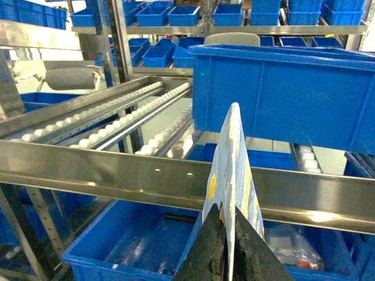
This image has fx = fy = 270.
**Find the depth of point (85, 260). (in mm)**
786 mm.

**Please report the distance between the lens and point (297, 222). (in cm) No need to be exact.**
45 cm.

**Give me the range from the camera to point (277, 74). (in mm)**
504 mm.

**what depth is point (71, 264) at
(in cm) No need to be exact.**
80 cm.

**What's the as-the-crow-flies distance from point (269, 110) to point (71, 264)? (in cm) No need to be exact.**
71 cm.

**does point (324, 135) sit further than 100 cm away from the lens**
No.

